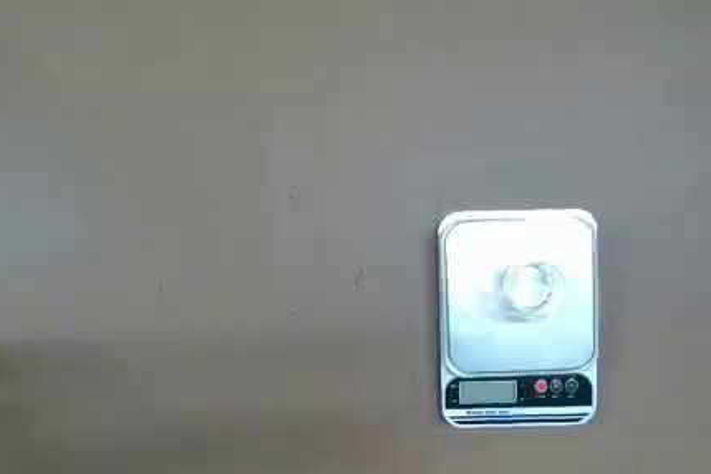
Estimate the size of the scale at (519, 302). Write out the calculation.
Physical size: about 20.1 cm
Edge pixels: (516, 212), (520, 425)
Apparent size = sqrt((520 - 516)^2 + (425 - 212)^2) = 213 px
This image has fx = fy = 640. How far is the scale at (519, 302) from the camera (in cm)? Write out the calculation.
Depth = focal length * physical size / apparent size = 640 * 20.1 / 213 = 60.4 cm
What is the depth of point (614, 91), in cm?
59.5
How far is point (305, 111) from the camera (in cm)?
60.0
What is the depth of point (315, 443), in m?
0.632
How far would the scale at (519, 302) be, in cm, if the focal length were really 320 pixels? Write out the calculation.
Depth = focal length * physical size / apparent size = 320 * 20.1 / 213 = 30.2 cm
